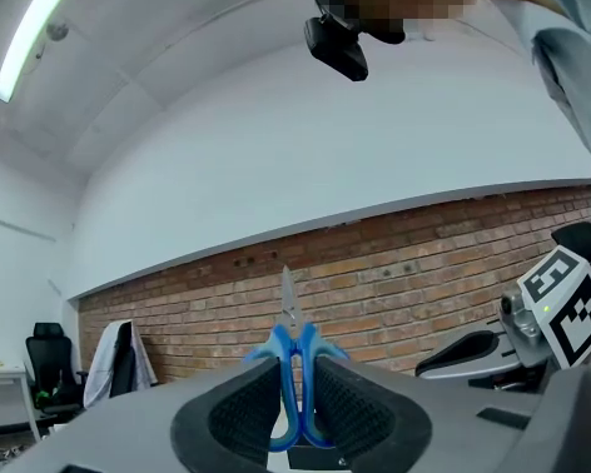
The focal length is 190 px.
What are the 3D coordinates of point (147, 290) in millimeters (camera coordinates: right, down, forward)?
(-1013, 338, 1055)

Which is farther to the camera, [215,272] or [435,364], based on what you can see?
[215,272]

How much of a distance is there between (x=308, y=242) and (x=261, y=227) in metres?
0.224

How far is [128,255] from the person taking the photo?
1013 mm

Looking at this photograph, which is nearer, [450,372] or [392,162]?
[450,372]

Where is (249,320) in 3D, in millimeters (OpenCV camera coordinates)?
(-212, 384, 796)

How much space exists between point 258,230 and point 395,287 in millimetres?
596

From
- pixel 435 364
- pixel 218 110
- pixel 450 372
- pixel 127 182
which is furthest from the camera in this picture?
pixel 127 182

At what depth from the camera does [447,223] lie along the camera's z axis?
2.324 feet

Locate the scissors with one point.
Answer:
(293, 367)

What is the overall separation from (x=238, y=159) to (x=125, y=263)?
3.275 feet

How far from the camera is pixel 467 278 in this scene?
609 mm

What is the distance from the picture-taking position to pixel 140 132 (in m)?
1.632

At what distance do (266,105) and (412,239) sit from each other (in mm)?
1089

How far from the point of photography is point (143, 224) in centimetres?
104.4

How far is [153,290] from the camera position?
103.6 centimetres

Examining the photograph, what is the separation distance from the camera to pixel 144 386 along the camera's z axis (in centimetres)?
69.1

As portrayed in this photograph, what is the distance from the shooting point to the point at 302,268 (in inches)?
32.08
